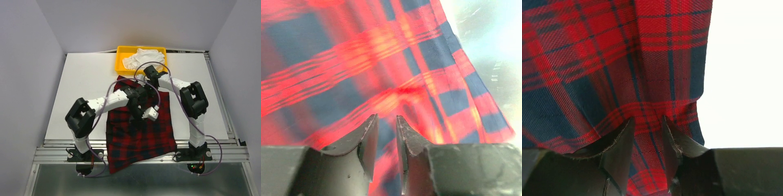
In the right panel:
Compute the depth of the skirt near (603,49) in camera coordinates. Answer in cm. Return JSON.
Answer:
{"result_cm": 12.3}
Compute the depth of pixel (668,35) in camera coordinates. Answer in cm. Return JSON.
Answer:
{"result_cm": 11.4}
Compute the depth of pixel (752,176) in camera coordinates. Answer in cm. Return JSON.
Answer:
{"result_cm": 3.0}
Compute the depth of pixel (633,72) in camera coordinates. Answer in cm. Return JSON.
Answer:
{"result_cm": 13.6}
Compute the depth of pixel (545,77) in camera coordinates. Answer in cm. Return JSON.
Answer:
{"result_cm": 12.0}
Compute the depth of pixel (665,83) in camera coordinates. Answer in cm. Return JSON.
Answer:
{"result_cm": 13.2}
